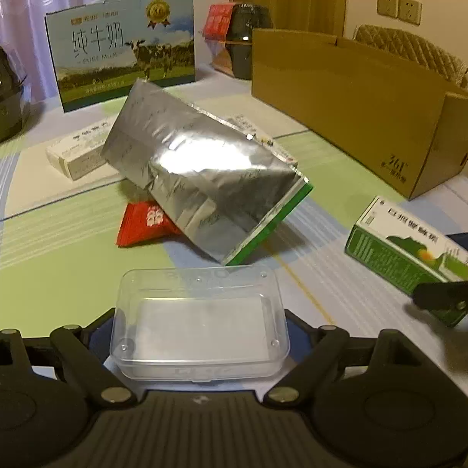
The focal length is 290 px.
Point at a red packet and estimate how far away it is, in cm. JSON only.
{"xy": [144, 226], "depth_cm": 21.7}
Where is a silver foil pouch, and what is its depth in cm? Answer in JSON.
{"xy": [202, 180], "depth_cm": 18.7}
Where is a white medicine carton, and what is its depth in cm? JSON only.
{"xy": [79, 153], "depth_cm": 29.0}
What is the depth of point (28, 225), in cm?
24.9
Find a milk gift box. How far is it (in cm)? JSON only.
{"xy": [125, 50], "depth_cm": 42.7}
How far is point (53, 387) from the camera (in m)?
0.057
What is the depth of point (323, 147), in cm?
33.6
